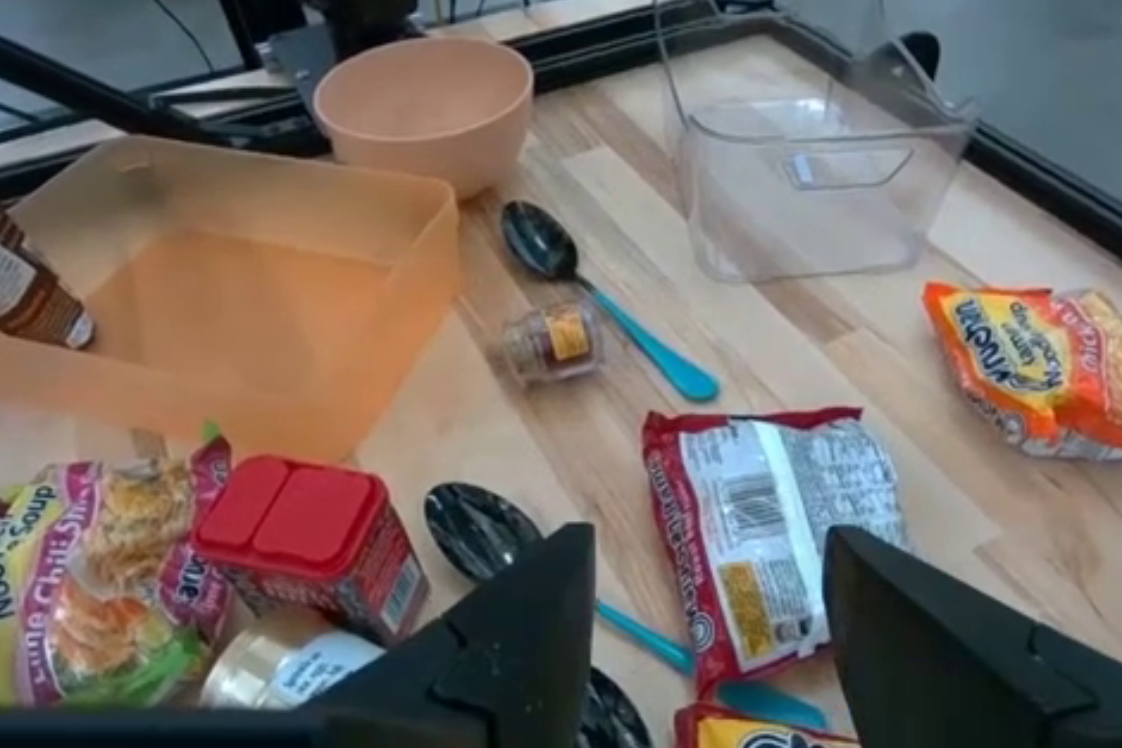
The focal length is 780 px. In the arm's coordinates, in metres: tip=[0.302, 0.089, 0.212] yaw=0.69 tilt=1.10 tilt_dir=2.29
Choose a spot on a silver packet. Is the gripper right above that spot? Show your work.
Silver packet: at (758, 527)
Going straight down, the gripper lands: below the image
Offset right in the image ≈ 0.033 m
Offset up in the image ≈ 0.131 m
Image right, in the arm's axes = (cos(yaw), sin(yaw)) = (cos(0.69), sin(0.69)) = (0.771, 0.637)
Image up, in the arm's axes = (-sin(yaw), cos(yaw)) = (-0.637, 0.771)
Move = offset right × image right + offset up × image up = 0.033 × (0.771, 0.637) + 0.131 × (-0.637, 0.771) = (-0.058, 0.122) m
New position = tip + move = (0.302, 0.089) + (-0.058, 0.122) = (0.244, 0.211) m
Distance to move = √((-0.058)² + 0.122²) = 0.135 m
Lined up (within 0.02 m)? 0.135 ≥ 0.02, so no
